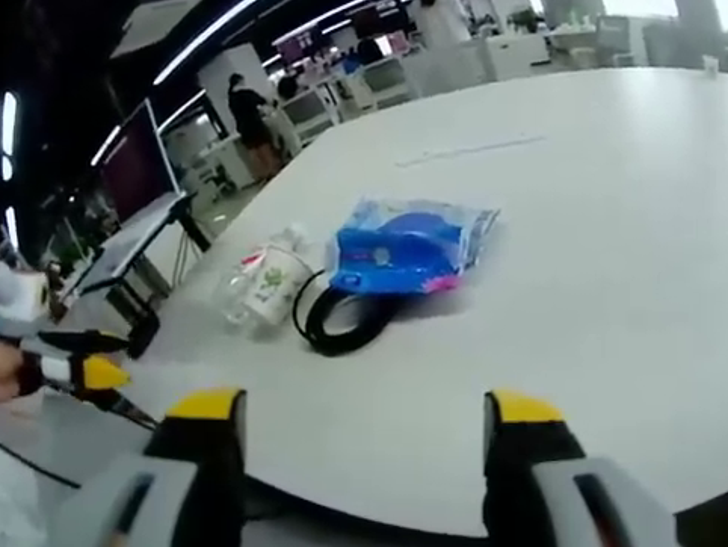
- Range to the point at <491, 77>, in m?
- 1.12 m
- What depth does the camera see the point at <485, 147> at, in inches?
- 21 in
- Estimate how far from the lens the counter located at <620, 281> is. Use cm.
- 22 cm
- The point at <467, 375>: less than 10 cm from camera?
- no
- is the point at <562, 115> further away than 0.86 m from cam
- no
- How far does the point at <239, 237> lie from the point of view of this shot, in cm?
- 66 cm
